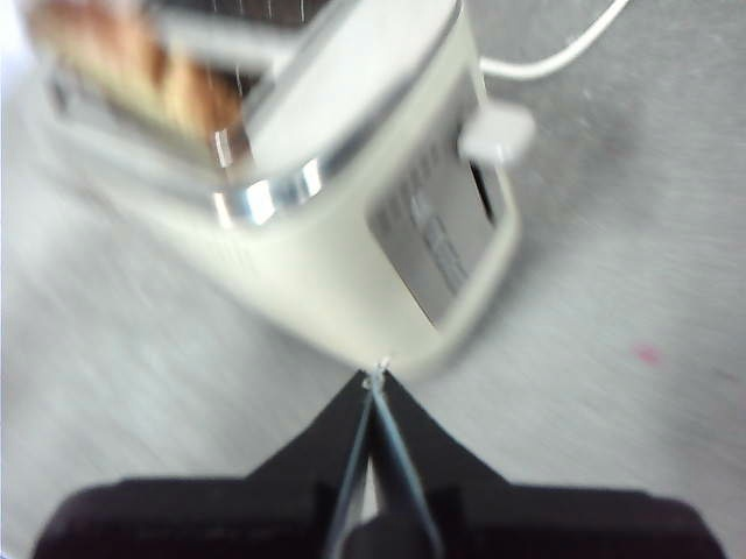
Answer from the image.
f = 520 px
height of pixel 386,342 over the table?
roughly 7.0 centimetres
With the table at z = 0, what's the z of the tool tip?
roughly 18.7 centimetres
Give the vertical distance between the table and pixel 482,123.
roughly 13.6 centimetres
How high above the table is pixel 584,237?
roughly 0.0 centimetres
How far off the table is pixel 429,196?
roughly 12.8 centimetres
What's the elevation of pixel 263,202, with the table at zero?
roughly 18.0 centimetres
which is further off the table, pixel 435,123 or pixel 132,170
pixel 132,170
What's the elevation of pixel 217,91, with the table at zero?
roughly 19.5 centimetres
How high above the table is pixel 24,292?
roughly 0.0 centimetres
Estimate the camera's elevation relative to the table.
roughly 30.6 centimetres
